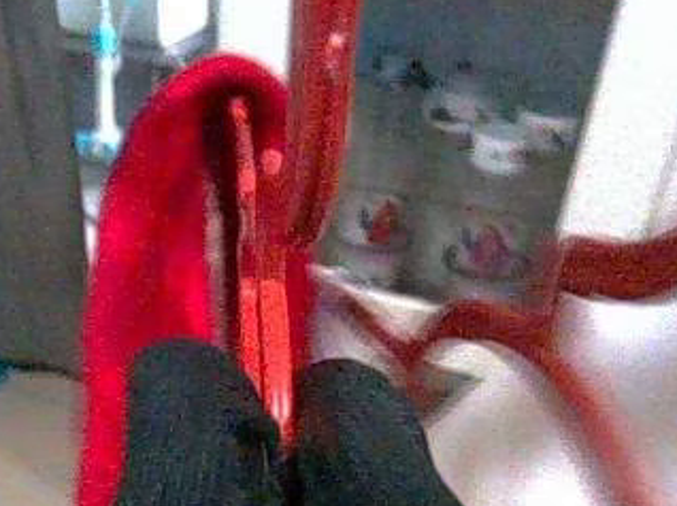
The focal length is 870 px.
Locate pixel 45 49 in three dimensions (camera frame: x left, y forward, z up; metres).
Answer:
(0.351, 1.008, 0.244)

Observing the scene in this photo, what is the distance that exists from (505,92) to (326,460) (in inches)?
28.12

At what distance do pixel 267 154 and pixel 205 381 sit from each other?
7.5 centimetres

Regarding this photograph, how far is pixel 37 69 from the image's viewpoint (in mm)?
1009

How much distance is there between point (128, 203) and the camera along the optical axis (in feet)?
0.492

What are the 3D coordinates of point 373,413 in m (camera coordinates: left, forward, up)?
(-0.003, 0.081, -0.015)

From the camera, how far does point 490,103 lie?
2.536ft

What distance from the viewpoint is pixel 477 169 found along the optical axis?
780 millimetres

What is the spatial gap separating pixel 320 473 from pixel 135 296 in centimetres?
8.1

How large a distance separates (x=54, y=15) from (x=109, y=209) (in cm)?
94.1

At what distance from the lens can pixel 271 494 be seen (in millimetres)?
70

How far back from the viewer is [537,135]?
768 mm

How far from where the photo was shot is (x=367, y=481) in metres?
0.072

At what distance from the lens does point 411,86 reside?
809mm

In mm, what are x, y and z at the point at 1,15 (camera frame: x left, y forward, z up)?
(392, 971, 277)

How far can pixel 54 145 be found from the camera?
1055 millimetres

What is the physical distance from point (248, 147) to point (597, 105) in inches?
21.65
